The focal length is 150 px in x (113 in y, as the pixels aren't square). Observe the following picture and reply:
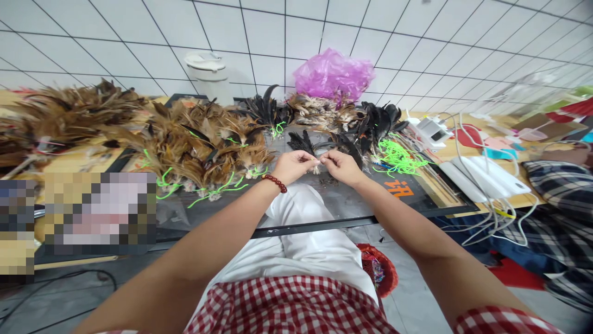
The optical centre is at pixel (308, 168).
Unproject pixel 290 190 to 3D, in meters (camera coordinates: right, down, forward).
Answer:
(-0.060, 0.094, 0.476)

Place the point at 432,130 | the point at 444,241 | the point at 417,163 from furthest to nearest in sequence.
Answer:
the point at 432,130
the point at 417,163
the point at 444,241

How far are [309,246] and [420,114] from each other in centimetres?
89.3

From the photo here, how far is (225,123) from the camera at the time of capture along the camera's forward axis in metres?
0.356

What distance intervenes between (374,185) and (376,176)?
0.127 meters

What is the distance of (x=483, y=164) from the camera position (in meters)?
0.399

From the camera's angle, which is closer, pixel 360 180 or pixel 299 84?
pixel 360 180

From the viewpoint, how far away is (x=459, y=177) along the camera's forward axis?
0.389m

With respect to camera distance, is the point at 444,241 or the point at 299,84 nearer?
the point at 444,241

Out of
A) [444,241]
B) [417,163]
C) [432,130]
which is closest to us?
[444,241]

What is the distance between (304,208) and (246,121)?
35.6 centimetres

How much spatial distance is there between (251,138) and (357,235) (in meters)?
1.095

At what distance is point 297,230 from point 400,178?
315 mm

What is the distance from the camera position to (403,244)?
0.840ft

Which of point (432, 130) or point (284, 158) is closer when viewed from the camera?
point (284, 158)

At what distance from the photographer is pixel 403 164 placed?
39.1 cm

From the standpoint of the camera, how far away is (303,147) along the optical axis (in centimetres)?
37.9

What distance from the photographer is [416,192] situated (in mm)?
463

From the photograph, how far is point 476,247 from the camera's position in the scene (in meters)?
0.651

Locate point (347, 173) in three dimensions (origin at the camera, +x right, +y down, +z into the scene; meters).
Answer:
(0.081, 0.014, 0.306)

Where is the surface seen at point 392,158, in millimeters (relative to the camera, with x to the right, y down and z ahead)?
(242, -39, 421)

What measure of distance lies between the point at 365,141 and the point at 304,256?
44.1 cm

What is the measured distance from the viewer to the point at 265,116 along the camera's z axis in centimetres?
42.6
